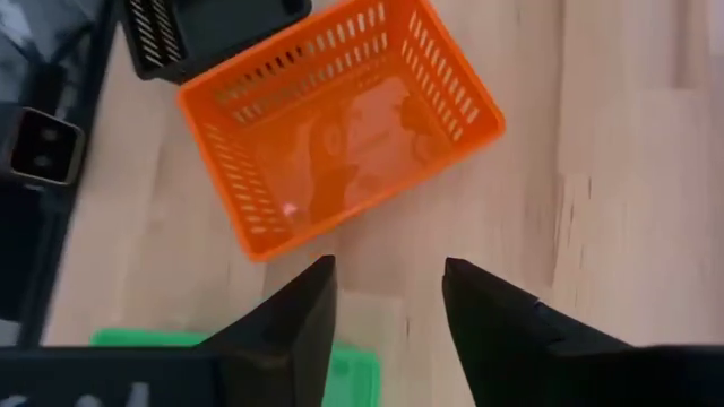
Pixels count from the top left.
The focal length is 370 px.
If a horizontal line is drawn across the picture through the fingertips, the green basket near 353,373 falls below it.
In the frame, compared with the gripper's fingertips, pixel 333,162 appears higher.
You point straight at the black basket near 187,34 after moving 0.14 m left and 0.08 m up.
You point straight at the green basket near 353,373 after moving 0.01 m left and 0.09 m down.
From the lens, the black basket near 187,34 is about 0.28 m away.
